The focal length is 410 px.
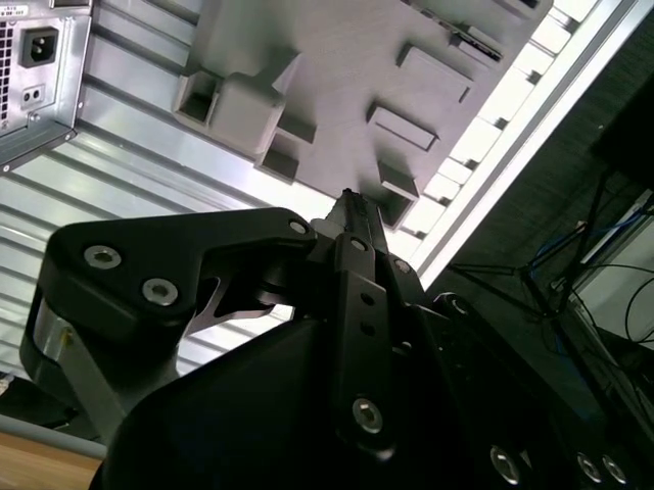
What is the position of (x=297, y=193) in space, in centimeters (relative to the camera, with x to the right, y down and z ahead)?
(-2.5, -4.4, 36.5)

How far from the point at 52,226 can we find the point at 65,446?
0.686 m

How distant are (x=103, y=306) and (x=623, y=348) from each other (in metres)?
1.730

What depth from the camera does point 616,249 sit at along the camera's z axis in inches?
45.98

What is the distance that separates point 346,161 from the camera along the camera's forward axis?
0.341m

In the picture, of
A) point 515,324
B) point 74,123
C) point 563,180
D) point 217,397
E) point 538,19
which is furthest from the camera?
point 515,324

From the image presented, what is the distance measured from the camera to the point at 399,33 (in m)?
0.288

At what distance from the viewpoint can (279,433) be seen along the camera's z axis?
0.062 metres

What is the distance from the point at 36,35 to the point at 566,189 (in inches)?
52.28

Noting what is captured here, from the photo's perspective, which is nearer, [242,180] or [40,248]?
[242,180]

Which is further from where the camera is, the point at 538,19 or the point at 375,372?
the point at 538,19

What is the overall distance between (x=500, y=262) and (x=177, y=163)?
1.248 meters

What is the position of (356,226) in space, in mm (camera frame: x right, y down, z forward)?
(10, -6, 140)

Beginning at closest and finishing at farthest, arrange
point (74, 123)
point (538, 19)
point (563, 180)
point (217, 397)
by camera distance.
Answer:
point (217, 397) < point (538, 19) < point (74, 123) < point (563, 180)

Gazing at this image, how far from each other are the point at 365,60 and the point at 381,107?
0.120 ft

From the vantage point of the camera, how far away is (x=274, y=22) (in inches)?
11.35

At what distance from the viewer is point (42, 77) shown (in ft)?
0.952

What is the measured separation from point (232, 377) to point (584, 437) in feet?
0.247

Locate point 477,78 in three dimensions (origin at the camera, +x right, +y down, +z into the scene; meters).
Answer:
(0.114, -0.123, 0.300)

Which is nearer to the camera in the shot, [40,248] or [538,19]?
[538,19]

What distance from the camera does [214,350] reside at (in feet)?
1.558

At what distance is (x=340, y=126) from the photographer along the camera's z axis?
32.5 centimetres

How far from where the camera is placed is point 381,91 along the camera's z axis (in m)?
0.309
